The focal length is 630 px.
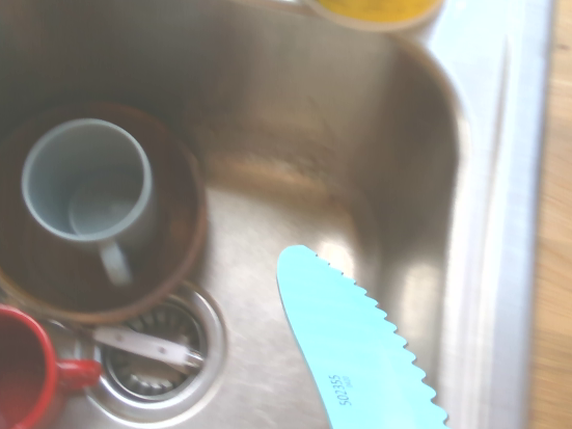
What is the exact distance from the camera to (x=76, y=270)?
47.5 cm

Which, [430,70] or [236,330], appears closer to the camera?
[430,70]

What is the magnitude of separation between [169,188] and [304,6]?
0.646 ft

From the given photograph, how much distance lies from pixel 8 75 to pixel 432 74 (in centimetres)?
31.9

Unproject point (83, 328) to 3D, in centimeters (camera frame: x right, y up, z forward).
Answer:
(-15.3, -8.7, 47.7)

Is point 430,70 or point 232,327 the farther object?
point 232,327

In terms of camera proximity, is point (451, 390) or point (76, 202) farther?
point (76, 202)

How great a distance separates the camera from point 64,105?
1.654ft

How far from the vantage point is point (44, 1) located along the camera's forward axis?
420 millimetres

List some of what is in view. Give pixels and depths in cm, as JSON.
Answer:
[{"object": "drain", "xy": [150, 364], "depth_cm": 48.0}]

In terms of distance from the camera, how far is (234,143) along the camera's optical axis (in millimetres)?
521

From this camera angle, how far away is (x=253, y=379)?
1.566ft

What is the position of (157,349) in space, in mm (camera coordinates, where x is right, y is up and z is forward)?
(-98, -103, 478)

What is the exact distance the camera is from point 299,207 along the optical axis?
521 mm

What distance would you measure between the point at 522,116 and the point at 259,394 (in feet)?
0.89

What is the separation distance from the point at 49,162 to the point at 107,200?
62mm

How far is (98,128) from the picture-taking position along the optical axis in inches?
17.87

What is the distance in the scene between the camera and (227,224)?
514 mm
